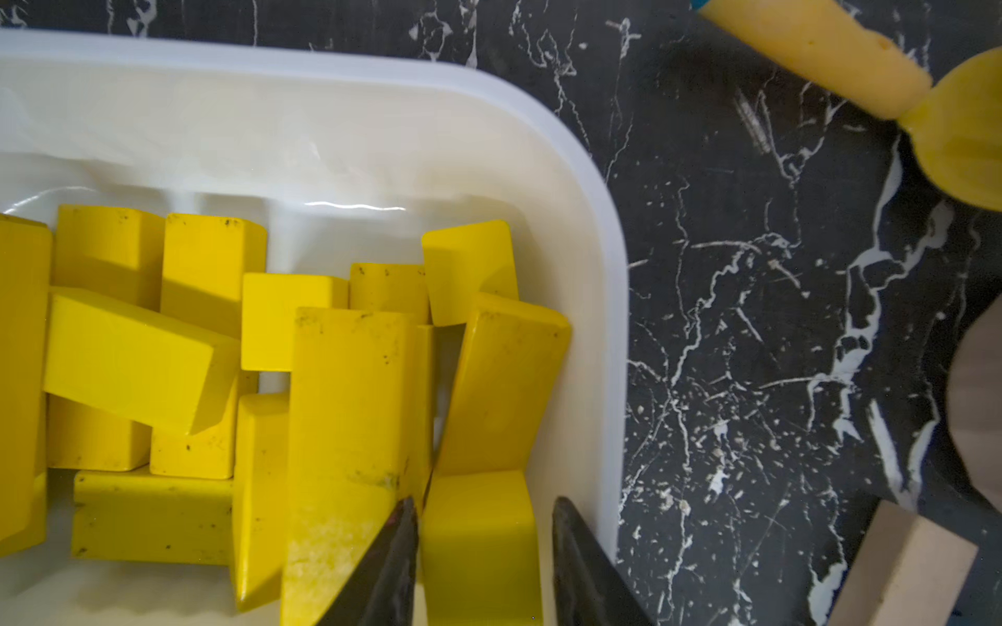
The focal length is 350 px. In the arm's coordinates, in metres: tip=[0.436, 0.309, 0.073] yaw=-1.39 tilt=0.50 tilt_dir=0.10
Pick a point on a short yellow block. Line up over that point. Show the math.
Short yellow block: at (479, 546)
Spot straight below the gripper: (488, 517)
Offset right in the image ≈ -0.003 m
Offset up in the image ≈ -0.004 m
Image right, in the arm's axes = (cos(yaw), sin(yaw)) = (cos(-1.39), sin(-1.39)) = (0.180, -0.984)
Image up, in the arm's axes = (-sin(yaw), cos(yaw)) = (0.984, 0.180)
Move = offset right * image right + offset up * image up = -0.003 * (0.180, -0.984) + (-0.004) * (0.984, 0.180) = (-0.004, 0.002) m
Goal = tip + move = (0.436, 0.309) + (-0.004, 0.002) = (0.432, 0.311) m
Length of the move = sqrt((-0.004)^2 + 0.002^2) = 0.004 m
Lined up to begin with (within 0.02 m)? 0.004 < 0.02, so yes
